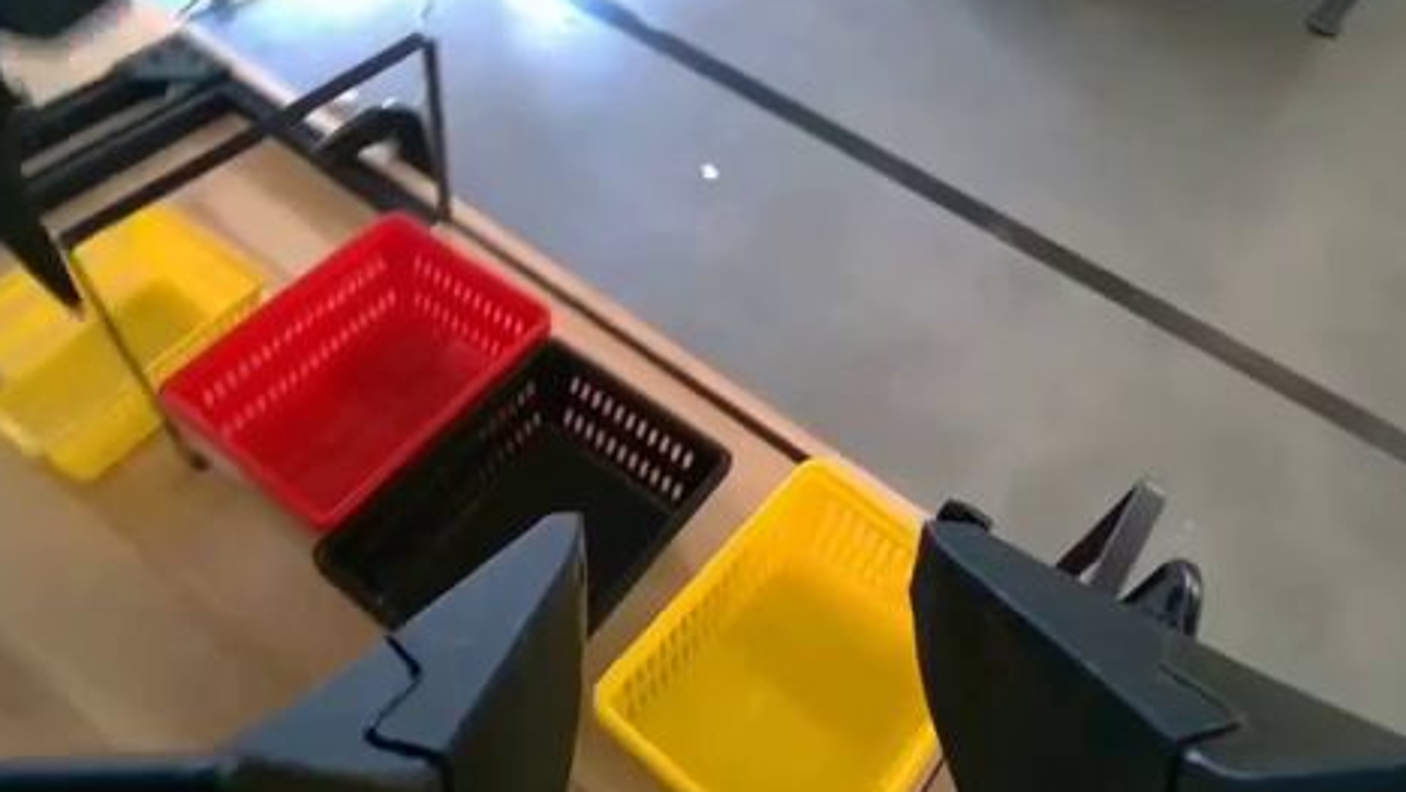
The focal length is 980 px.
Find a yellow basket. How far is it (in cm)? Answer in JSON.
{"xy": [763, 703], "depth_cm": 45.0}
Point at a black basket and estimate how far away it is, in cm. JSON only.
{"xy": [564, 444], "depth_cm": 54.6}
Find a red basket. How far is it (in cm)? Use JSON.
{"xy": [350, 368], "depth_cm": 55.6}
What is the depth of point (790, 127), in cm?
216.4
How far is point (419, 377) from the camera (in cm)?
55.7
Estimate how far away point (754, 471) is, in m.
0.538
